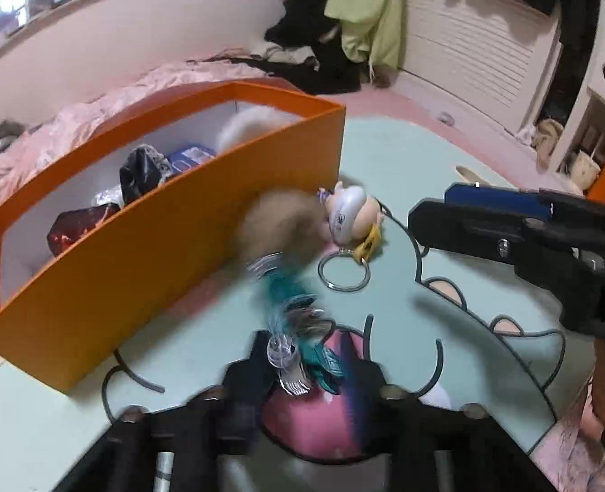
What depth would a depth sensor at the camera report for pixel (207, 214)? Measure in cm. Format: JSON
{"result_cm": 13.0}

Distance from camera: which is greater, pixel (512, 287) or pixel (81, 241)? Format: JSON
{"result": "pixel (512, 287)"}

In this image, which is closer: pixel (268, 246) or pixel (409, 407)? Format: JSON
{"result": "pixel (409, 407)"}

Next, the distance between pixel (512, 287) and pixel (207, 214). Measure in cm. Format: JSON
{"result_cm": 20.1}

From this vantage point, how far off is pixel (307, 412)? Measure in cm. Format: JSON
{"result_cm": 10.8}

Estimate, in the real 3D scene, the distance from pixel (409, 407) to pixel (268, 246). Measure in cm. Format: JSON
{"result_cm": 10.3}

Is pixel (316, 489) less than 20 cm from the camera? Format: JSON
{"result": true}

